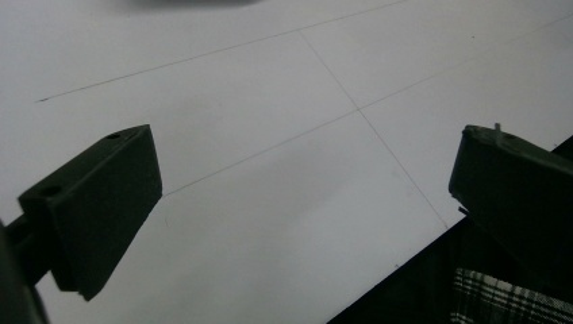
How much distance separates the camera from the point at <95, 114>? The distance between the lens and the point at <95, 114> is 185 millimetres.
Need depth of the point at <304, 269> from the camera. The depth at the point at <304, 269> is 169 millimetres.
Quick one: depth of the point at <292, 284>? The distance from the camera to the point at <292, 284> is 164 millimetres.
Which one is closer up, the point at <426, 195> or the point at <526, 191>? Looking at the point at <426, 195> and the point at <526, 191>, the camera sits closer to the point at <526, 191>.
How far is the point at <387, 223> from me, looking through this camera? The depth of the point at <387, 223> is 193 millimetres.
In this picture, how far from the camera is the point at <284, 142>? From the viewpoint of this photo, the point at <284, 142> is 204 millimetres away.
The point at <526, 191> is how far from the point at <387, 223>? Measured point to point, the point at <387, 223> and the point at <526, 191> are 131 millimetres apart.
